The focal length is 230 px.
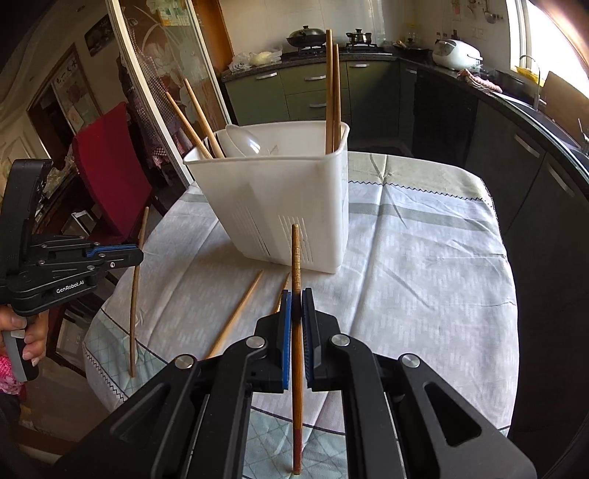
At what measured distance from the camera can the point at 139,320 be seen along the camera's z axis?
26.5 centimetres

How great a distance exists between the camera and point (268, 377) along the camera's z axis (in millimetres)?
67

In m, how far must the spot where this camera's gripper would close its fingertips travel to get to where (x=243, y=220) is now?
0.123

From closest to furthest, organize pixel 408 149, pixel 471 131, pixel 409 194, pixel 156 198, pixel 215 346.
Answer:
1. pixel 215 346
2. pixel 409 194
3. pixel 471 131
4. pixel 156 198
5. pixel 408 149

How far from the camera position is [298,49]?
136.6 centimetres

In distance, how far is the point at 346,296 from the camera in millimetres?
240

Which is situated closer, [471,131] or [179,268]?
[179,268]

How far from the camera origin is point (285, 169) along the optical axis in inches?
5.97

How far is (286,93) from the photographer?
1.363 m

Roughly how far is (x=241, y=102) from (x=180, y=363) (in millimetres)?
1750

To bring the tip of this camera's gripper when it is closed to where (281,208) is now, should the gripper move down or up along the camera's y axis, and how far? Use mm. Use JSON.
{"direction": "up", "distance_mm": 66}

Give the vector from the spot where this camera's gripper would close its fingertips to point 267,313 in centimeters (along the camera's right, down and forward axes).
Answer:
(-2.9, 4.2, 11.6)

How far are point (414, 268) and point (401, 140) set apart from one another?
1750 millimetres

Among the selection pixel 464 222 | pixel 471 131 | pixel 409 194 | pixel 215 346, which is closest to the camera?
pixel 215 346

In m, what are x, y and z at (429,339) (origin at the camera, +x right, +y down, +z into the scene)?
(0.141, 0.100, 0.188)

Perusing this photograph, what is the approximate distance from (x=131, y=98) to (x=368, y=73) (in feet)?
4.855

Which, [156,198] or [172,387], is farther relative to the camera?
[156,198]

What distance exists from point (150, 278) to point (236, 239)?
179mm

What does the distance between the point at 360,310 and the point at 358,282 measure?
3.4 cm

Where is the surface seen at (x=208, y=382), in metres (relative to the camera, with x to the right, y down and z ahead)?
(-0.029, 0.048, 0.064)

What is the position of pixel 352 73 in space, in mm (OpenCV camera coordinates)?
(414, -1174, 1216)

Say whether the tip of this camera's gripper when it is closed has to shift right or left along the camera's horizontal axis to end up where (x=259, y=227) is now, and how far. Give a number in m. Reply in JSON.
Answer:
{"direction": "left", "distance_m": 0.034}

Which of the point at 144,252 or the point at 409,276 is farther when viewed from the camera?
the point at 144,252

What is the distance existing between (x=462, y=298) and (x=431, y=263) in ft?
0.199

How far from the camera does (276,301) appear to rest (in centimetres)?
25.2

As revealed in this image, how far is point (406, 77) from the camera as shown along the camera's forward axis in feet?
3.511

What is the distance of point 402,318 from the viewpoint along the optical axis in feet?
0.687
